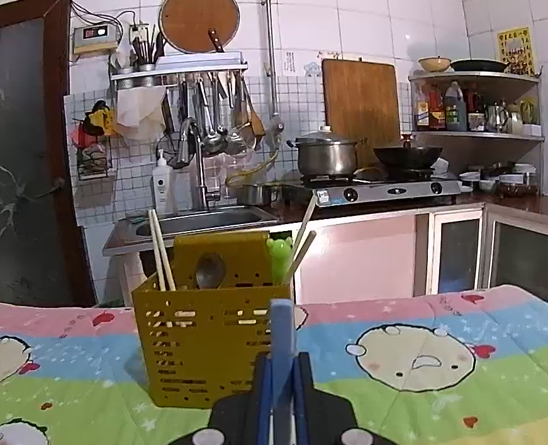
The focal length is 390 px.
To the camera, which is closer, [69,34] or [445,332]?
[445,332]

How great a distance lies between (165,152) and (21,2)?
3.550 feet

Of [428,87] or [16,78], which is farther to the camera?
[428,87]

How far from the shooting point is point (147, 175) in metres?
1.65

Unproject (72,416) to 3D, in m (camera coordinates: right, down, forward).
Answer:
(-0.215, 0.199, 0.331)

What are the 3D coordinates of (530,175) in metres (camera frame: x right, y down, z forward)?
(1.320, -0.275, 1.688)

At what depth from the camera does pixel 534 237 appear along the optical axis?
4.217 ft

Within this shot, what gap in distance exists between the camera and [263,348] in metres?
0.34

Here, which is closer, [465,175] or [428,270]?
[428,270]

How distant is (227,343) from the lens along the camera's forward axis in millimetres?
344

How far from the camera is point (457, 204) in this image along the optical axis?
1.49 meters

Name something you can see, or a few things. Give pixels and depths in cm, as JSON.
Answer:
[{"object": "yellow perforated utensil holder", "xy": [209, 348], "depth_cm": 34.6}, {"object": "cartoon-print quilt", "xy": [467, 403], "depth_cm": 30.6}, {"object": "metal spoon", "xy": [209, 269], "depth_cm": 40.8}]

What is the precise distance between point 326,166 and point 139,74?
0.85m

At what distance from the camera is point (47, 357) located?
44.7 centimetres

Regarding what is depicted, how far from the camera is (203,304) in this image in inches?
13.35

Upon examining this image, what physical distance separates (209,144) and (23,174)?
86.5 centimetres

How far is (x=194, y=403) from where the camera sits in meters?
0.36

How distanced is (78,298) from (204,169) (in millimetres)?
836
